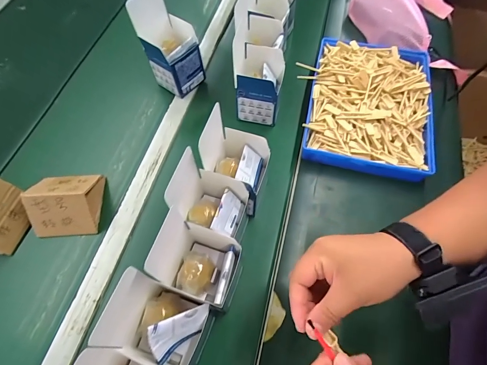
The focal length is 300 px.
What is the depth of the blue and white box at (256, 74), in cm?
59.2
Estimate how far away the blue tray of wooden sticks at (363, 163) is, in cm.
61.0
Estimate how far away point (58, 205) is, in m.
0.48
